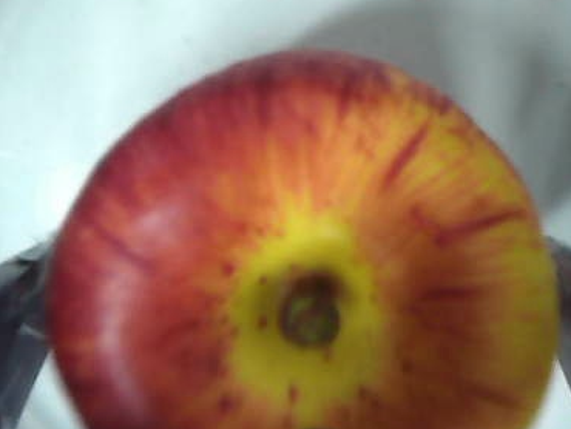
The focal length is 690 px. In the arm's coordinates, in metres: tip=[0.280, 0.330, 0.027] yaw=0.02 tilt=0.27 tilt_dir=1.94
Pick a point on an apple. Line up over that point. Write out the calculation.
Apple: at (306, 272)
Going straight down, the gripper lands at: (303, 257)
Offset right in the picture ≈ 0.005 m
Offset up in the picture ≈ 0.015 m (measured parallel to the ground, though from here the point appears below the landing spot)
Picture right, in the arm's axes = (cos(yaw), sin(yaw)) = (cos(0.02), sin(0.02)) = (1.000, 0.020)
Picture up, in the arm's axes = (-sin(yaw), cos(yaw)) = (-0.020, 1.000)
Move = offset right × picture right + offset up × picture up = 0.005 × (1.000, 0.020) + 0.015 × (-0.020, 1.000) = (0.005, 0.015) m
New position = tip + move = (0.280, 0.330) + (0.005, 0.015) = (0.285, 0.345) m
Distance to move = √(0.005² + 0.015²) = 0.016 m
Lined up before moving (within 0.02 m)? 0.016 < 0.02, so yes
